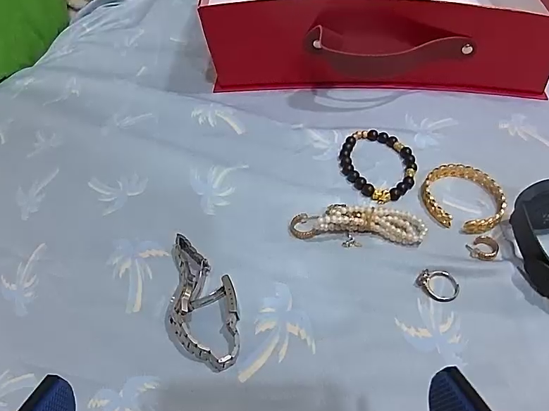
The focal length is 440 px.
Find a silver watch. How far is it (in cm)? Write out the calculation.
Location: (203, 303)
Edge pixels: (169, 303), (237, 303)
Span in pixels = 237 - 169 = 68 px
Real span ≈ 4.0 cm
Depth = focal length × real span / span in pixels = 440 × 4.0 / 68 = 25.9 cm
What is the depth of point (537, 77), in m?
0.317
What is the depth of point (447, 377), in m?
0.102
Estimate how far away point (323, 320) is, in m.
0.230
